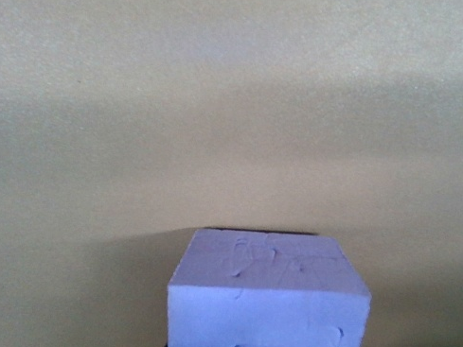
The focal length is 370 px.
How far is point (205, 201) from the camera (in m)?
0.163
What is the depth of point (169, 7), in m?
0.136
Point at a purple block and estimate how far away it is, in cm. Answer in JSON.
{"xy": [268, 308], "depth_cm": 11.0}
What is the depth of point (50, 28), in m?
0.133
